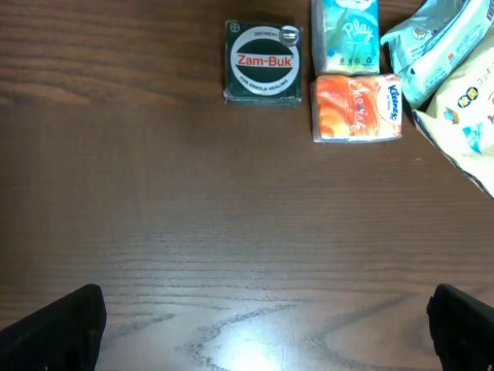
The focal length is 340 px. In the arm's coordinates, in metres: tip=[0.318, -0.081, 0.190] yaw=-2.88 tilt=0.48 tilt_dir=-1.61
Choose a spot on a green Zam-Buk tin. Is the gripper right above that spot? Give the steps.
Green Zam-Buk tin: at (263, 45)
Where the gripper would land: (228, 224)
Offset right in the picture ≈ 0.025 m
Offset up in the picture ≈ 0.147 m
Picture right, in the arm's axes = (cos(yaw), sin(yaw)) = (cos(-2.88), sin(-2.88)) = (-0.966, -0.259)
Picture up, in the arm's axes = (-sin(yaw), cos(yaw)) = (0.259, -0.966)
Move = offset right · picture right + offset up · picture up = 0.025 · (-0.966, -0.259) + 0.147 · (0.259, -0.966) = (0.014, -0.148) m
New position = tip + move = (0.318, -0.081) + (0.014, -0.148) = (0.332, -0.229) m
Length of the move = √(0.014² + (-0.148)²) = 0.149 m
Lined up (within 0.02 m)? 0.149 ≥ 0.02, so no
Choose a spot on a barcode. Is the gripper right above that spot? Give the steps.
Barcode: at (492, 17)
Where the gripper would land: (228, 224)
Offset right in the picture ≈ 0.217 m
Offset up in the picture ≈ 0.179 m
Picture right, in the arm's axes = (cos(yaw), sin(yaw)) = (cos(-2.88), sin(-2.88)) = (-0.966, -0.259)
Picture up, in the arm's axes = (-sin(yaw), cos(yaw)) = (0.259, -0.966)
Move = offset right · picture right + offset up · picture up = 0.217 · (-0.966, -0.259) + 0.179 · (0.259, -0.966) = (-0.163, -0.229) m
New position = tip + move = (0.318, -0.081) + (-0.163, -0.229) = (0.155, -0.310) m
Length of the move = √((-0.163)² + (-0.229)²) = 0.281 m
Lined up (within 0.02 m)? 0.281 ≥ 0.02, so no
